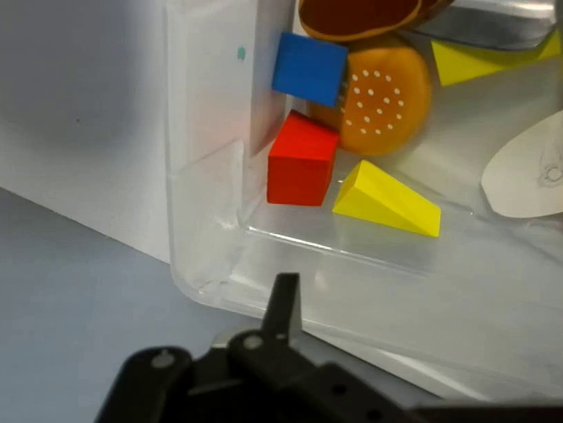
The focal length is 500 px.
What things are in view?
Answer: Clear bin, coloured blocks, toy bun, white object, metallic object, black gripper
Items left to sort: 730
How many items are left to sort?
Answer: There are 730 items left to sort.
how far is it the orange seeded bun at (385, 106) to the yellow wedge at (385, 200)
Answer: 2 in
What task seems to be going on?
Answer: The robot seems to be picking toys from or placing them into a clear plastic bin.
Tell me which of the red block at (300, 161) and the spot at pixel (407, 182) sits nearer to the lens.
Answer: the red block at (300, 161)
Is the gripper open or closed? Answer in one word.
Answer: Closed
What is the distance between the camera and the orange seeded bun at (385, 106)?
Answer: 11 in
